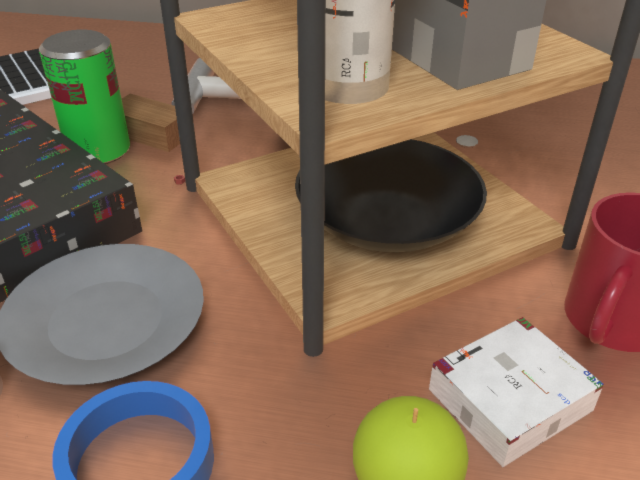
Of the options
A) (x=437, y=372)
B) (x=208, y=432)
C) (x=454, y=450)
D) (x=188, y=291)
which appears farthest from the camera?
(x=188, y=291)

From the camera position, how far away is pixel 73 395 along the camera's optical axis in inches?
18.86

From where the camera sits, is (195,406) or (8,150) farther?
(8,150)

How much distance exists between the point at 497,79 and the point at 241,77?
0.178m

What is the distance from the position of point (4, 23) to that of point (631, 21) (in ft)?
2.916

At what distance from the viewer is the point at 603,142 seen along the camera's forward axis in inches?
21.23

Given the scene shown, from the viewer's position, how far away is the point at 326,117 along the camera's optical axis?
17.13 inches

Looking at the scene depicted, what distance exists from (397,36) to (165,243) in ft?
0.881

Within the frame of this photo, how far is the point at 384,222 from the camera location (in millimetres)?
606

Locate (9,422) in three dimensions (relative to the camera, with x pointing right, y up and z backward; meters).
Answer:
(-0.207, -0.122, -0.461)

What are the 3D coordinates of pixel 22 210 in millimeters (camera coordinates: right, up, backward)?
(-242, 24, -561)

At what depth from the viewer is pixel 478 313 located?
1.783 ft

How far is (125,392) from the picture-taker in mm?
451

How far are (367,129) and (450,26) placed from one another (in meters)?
0.095

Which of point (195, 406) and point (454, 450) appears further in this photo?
point (195, 406)

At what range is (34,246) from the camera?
550 mm

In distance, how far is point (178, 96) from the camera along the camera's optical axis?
24.13 inches
